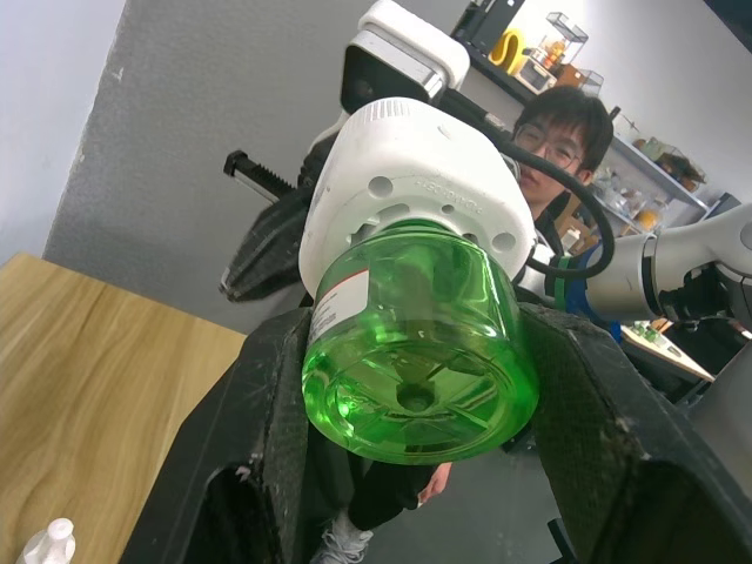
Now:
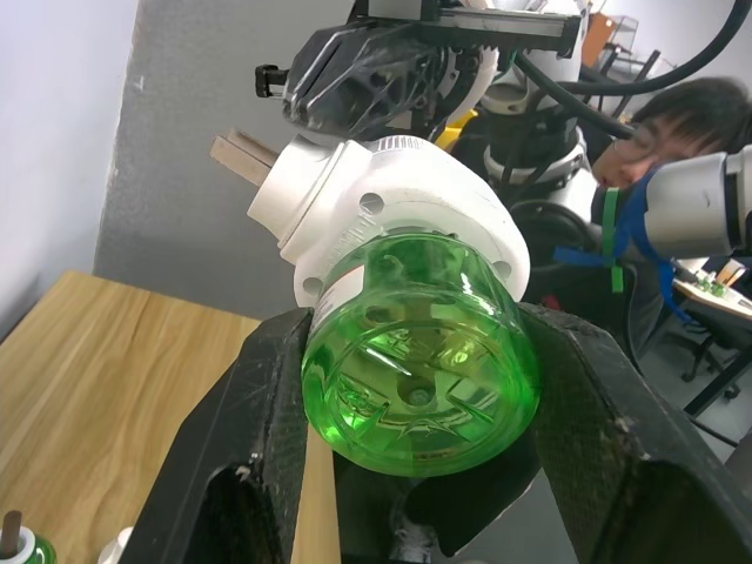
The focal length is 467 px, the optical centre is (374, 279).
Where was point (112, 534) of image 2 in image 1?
[40, 524]
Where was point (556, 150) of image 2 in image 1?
moved
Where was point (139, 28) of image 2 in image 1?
[124, 21]
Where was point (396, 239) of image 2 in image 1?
moved
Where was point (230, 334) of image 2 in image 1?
[183, 332]
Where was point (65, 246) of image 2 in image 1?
[19, 227]
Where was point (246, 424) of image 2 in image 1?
on the gripper
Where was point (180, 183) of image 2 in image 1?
[147, 177]
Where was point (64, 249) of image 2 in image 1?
[17, 230]
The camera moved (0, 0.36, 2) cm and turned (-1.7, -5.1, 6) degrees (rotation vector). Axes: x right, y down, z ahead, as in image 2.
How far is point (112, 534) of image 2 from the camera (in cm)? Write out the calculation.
In image 1: (40, 524)
Lens distortion: small
Corrected for the turn = (40, 524) rotated by (1.7, 5.1, -6) degrees = (128, 523)
Disparity in x = 128 - 112 = 16 px
Pixels from centre = 128 - 374 = -246 px
Depth = (focal length * move right - pixels from centre * move ahead) / disparity = (467 * 0 - (-246) * 2) / 16 = (0 - (-492)) / 16 = 492 / 16 = 30.8 cm
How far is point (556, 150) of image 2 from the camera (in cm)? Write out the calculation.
In image 1: it moved, so can't triangulate
Depth: about 30.4 cm
